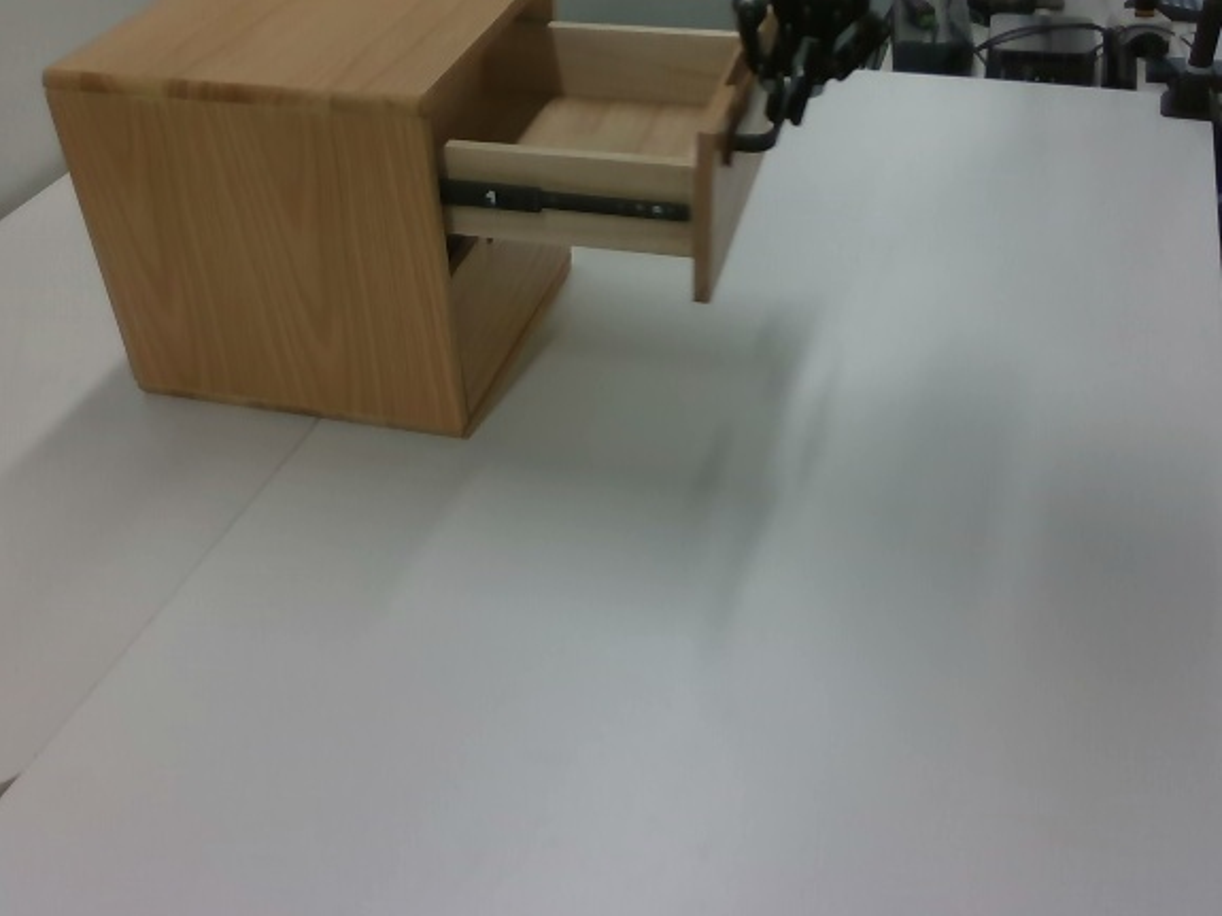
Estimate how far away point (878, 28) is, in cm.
105.3
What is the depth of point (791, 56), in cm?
105.6
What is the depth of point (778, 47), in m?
1.07
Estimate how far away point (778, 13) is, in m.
1.04
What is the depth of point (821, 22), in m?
1.04
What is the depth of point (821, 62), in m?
1.07
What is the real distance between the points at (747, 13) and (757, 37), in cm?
2.3
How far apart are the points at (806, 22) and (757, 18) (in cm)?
3.9
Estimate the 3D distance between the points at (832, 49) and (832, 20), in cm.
2.7
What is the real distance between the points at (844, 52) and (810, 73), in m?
0.04
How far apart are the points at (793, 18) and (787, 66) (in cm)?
4.1
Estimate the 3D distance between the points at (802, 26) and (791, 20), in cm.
1.0
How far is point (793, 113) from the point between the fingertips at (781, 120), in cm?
1.2
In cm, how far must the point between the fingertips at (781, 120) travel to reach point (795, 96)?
2.3
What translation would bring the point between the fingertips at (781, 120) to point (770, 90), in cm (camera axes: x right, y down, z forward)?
-1.4, -1.9, -2.6
